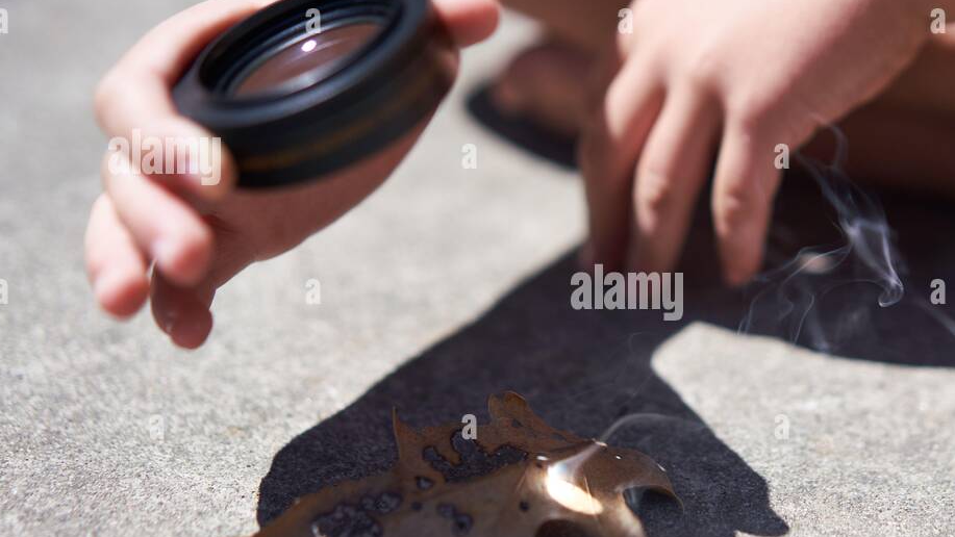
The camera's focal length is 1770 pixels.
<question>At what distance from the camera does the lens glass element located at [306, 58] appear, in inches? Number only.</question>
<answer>17.1</answer>
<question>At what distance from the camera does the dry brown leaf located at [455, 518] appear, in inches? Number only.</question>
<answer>16.9</answer>
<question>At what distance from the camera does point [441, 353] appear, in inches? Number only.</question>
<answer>20.6</answer>
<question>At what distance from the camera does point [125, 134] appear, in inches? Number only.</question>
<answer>16.3</answer>
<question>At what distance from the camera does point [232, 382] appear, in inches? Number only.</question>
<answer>19.9</answer>
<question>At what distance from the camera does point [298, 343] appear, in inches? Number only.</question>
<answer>20.7</answer>
